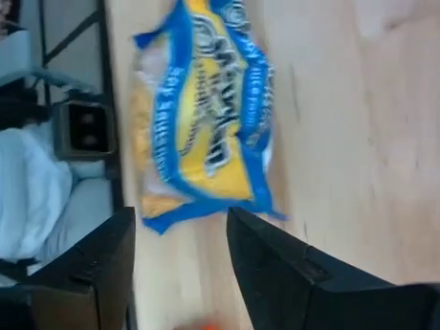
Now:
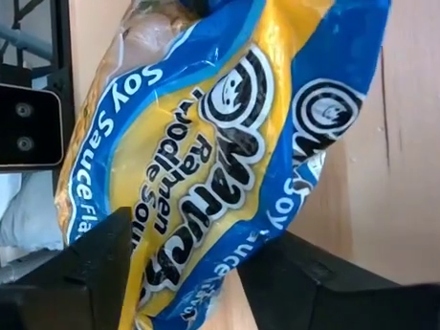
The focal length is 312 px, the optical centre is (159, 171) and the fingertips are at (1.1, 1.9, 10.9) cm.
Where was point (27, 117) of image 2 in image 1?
[90, 123]
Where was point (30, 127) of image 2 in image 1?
[92, 129]
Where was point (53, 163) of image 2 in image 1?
[107, 153]
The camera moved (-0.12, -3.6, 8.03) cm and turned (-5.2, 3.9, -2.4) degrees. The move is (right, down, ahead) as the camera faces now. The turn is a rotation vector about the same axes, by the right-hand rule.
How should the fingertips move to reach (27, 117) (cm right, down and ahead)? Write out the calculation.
Same point in image 1: (90, 123)
Lens distortion: small
Corrected for the turn = (90, 123) rotated by (5.2, -3.9, 2.4) degrees = (69, 89)
Shift in x = 69 - 27 = 42 px
Pixels from centre = 69 - 159 = -90 px
Depth = (focal length * move right - pixels from centre * move ahead) / shift = (312 * (-0.12) - (-90) * 8.03) / 42 = (-37.44 - (-722.7)) / 42 = 685.26 / 42 = 16.3 cm
Right of the camera = (x - centre x) * depth / focal length = (27 - 159) * 16.3 / 312 = -6.9 cm
Down from the camera = (y - centre y) * depth / focal length = (117 - 171) * 16.3 / 312 = -2.8 cm
Offset = (right, down, depth) - fingertips = (-6.9, -2.8, 16.3) - (1.1, 1.9, 10.9) = (-8.0, -4.7, 5.4) cm
Would the fingertips close on that exact spot? no
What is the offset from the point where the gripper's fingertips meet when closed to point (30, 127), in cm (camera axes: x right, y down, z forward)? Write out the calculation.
Same point in image 1: (92, 129)
Lens distortion: small
Corrected for the turn = (92, 129) rotated by (5.2, -3.9, 2.4) degrees = (71, 95)
Shift in x = 71 - 30 = 41 px
Pixels from centre = 71 - 159 = -88 px
Depth = (focal length * move right - pixels from centre * move ahead) / shift = (312 * (-0.12) - (-88) * 8.03) / 41 = (-37.44 - (-706.64)) / 41 = 669.2 / 41 = 16.3 cm
Right of the camera = (x - centre x) * depth / focal length = (30 - 159) * 16.3 / 312 = -6.7 cm
Down from the camera = (y - centre y) * depth / focal length = (127 - 171) * 16.3 / 312 = -2.3 cm
Offset = (right, down, depth) - fingertips = (-6.7, -2.3, 16.3) - (1.1, 1.9, 10.9) = (-7.8, -4.2, 5.4) cm
Would the fingertips close on that exact spot? no
